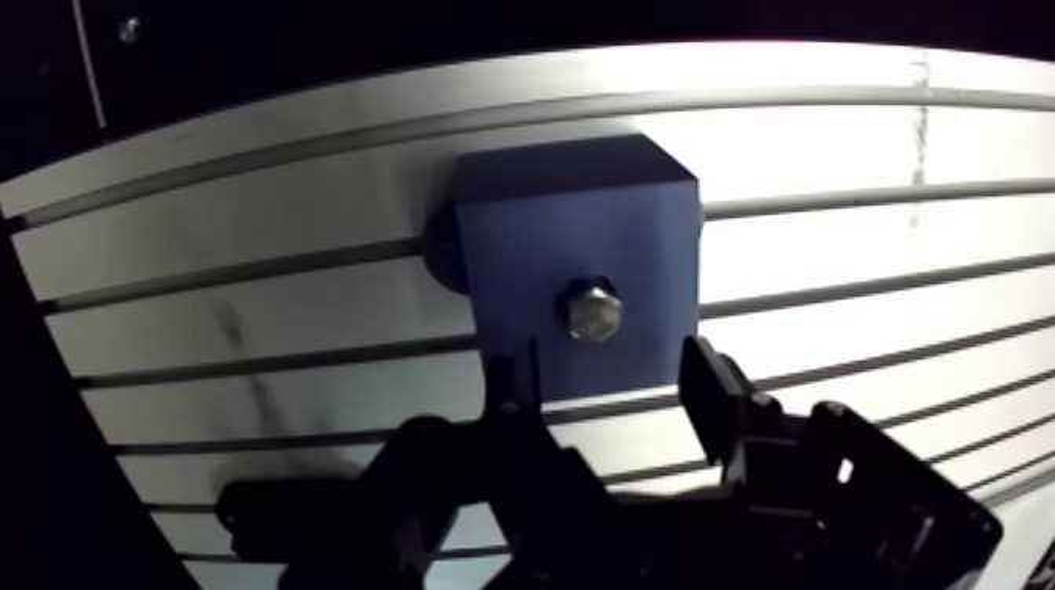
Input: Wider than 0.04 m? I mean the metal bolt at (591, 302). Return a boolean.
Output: False
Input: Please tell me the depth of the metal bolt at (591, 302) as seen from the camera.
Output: 0.184 m
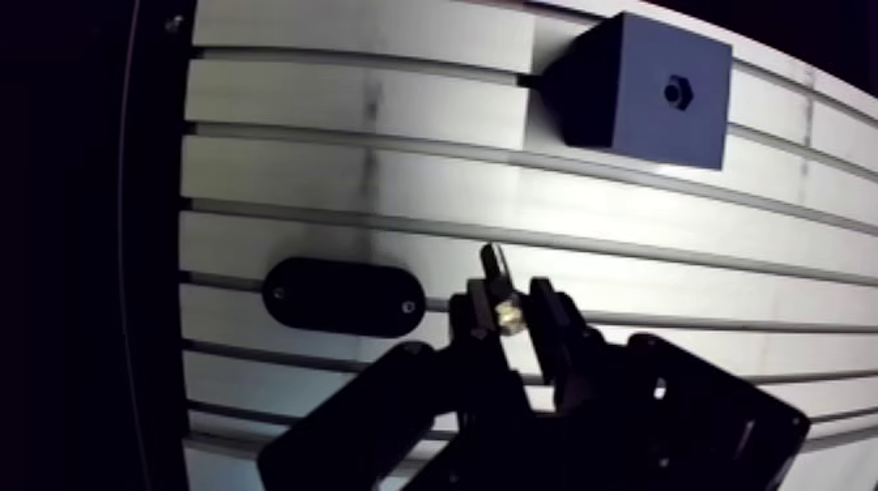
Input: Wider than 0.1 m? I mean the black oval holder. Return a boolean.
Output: False
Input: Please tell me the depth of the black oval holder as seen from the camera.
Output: 0.305 m
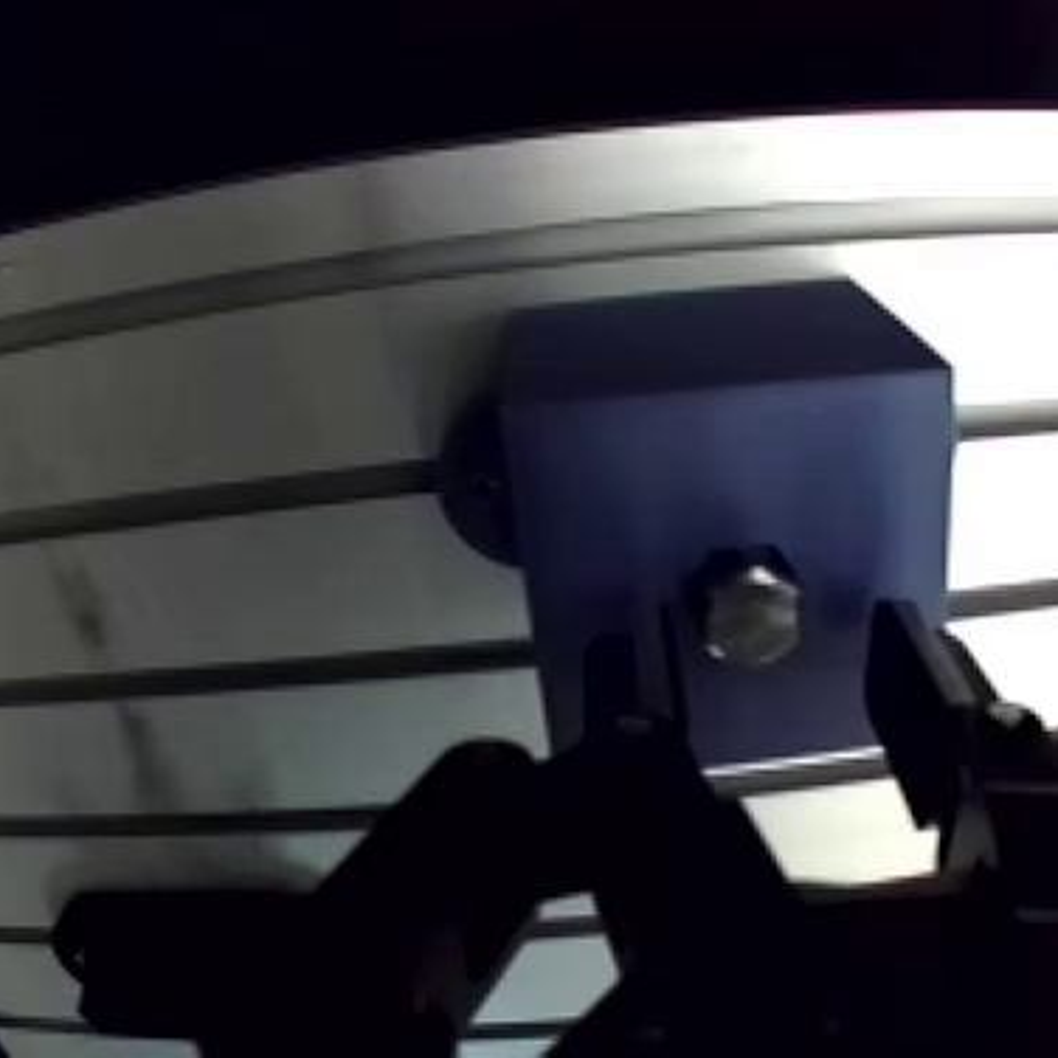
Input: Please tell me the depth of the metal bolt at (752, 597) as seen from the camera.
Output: 0.176 m
